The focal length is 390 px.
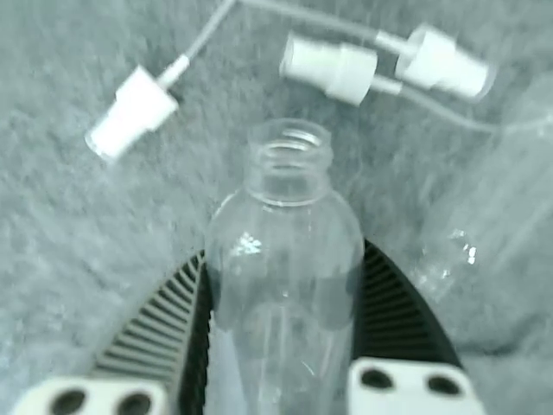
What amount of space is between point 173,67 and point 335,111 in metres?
0.080

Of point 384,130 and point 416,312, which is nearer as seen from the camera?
point 416,312

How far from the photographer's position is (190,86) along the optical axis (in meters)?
0.186

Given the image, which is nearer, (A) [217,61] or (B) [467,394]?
(B) [467,394]

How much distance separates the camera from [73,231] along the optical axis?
18.9 centimetres

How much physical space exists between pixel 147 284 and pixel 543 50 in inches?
8.80

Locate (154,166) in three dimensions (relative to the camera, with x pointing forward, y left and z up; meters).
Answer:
(0.190, 0.055, 0.018)

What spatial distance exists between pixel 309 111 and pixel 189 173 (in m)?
0.066

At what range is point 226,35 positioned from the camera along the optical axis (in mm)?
184

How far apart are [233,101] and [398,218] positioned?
10.3cm

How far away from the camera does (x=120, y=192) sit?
189mm

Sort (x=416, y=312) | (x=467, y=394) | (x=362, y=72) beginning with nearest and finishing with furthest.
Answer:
(x=467, y=394) → (x=416, y=312) → (x=362, y=72)

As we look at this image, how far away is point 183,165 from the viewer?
19.1 centimetres

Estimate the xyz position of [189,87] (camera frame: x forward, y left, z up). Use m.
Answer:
(0.186, 0.037, 0.055)

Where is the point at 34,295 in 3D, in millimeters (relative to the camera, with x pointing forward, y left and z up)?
(194, 115, -45)

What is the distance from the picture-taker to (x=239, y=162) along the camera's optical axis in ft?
0.636

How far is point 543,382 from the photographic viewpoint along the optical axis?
0.218m

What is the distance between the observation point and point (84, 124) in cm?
18.5

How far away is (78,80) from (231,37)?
7.4 cm

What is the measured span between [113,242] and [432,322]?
5.87 inches

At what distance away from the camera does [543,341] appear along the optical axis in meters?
0.216

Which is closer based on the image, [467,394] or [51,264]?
[467,394]

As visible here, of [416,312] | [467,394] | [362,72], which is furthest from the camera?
[362,72]
